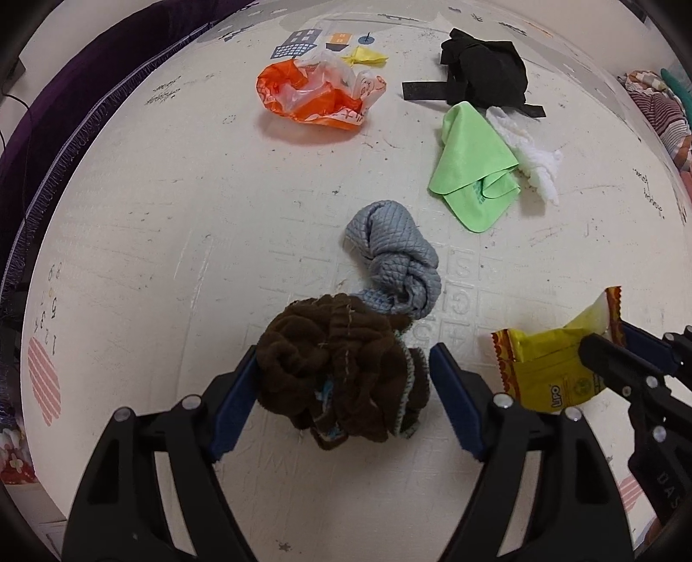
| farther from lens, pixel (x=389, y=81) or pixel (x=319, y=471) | Pixel (x=389, y=81). |
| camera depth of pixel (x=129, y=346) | 15.1 centimeters. |
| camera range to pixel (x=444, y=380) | 9.3 centimeters. |
